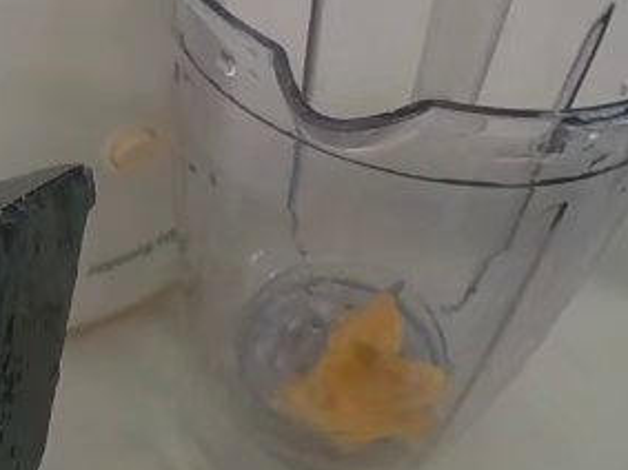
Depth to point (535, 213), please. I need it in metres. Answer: 0.177 m
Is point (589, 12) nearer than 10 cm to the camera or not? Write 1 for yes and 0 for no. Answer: 0
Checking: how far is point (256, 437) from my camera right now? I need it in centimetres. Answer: 30.5 cm
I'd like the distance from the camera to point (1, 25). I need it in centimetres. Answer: 23.3 cm
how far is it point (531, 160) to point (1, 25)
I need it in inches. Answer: 5.9 in
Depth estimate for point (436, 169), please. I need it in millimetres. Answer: 162 mm
